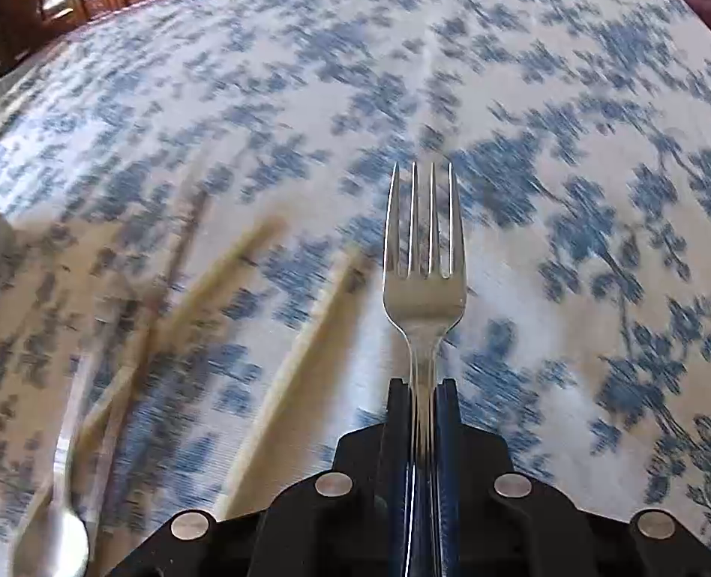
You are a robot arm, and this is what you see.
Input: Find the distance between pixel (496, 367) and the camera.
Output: 15.1 cm or so.
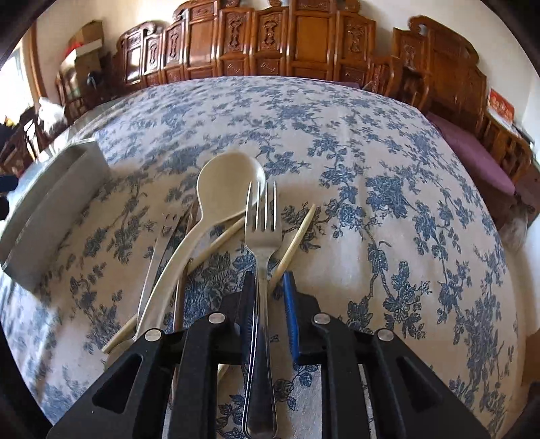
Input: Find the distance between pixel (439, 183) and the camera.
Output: 19.7 cm or so.
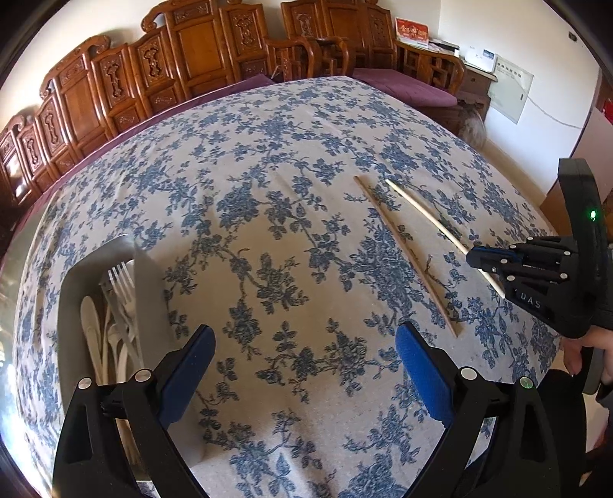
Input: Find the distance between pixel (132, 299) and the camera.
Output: 17.8 cm or so.
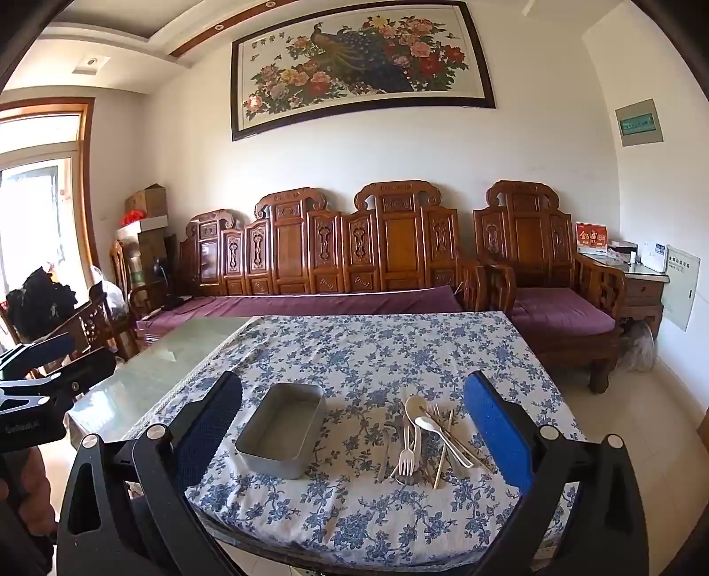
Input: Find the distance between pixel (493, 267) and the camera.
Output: 105.5 cm or so.
